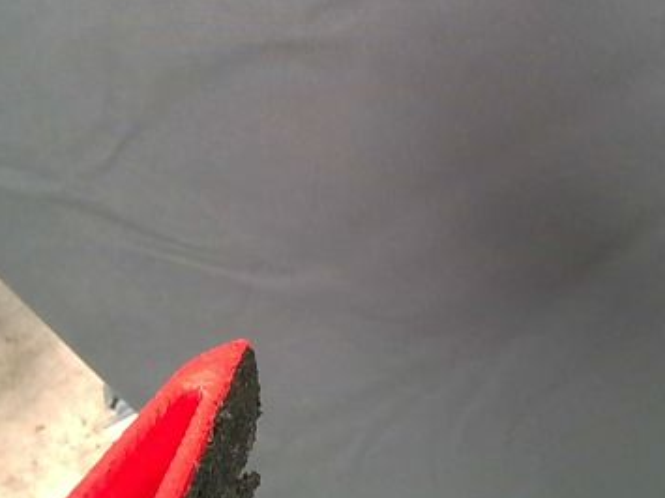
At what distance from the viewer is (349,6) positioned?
232mm

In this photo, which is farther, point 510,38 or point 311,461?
point 311,461

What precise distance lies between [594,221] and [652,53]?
6.4 centimetres

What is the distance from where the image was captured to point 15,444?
6.211ft

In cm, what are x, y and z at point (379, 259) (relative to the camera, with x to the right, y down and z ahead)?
(1.9, 0.4, 28.1)

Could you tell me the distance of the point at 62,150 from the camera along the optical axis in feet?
0.926

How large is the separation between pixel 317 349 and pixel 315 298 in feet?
0.084

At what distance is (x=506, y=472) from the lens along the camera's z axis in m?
0.326

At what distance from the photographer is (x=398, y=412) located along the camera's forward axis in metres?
0.320

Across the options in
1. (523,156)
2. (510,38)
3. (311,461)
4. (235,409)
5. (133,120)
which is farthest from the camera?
(311,461)

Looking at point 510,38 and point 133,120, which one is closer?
point 510,38

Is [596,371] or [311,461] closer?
[596,371]

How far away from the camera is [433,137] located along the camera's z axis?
9.87 inches

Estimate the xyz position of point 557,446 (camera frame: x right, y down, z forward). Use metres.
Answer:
(0.098, 0.086, 0.313)

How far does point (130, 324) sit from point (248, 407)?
23.9 cm

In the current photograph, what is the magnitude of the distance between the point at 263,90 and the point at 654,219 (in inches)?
5.80

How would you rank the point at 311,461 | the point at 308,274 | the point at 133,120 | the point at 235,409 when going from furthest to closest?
the point at 311,461 → the point at 308,274 → the point at 133,120 → the point at 235,409

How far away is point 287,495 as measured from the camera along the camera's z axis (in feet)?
1.180

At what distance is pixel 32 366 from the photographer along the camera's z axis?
174.0 centimetres

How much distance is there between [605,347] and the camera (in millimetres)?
282

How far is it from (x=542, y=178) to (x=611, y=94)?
3.8 cm

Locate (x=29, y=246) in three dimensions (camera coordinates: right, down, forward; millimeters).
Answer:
(-123, -2, 309)

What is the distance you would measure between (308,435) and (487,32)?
0.198m
